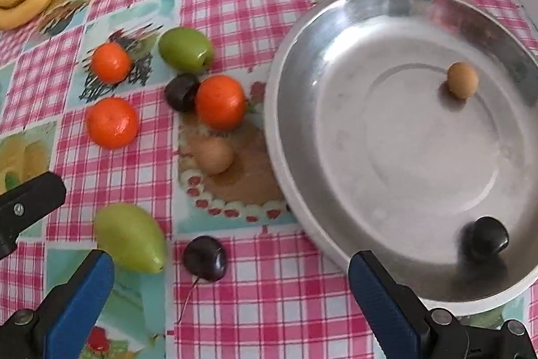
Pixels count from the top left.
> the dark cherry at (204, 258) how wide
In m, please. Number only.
0.027
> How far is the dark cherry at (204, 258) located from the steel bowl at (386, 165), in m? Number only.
0.128
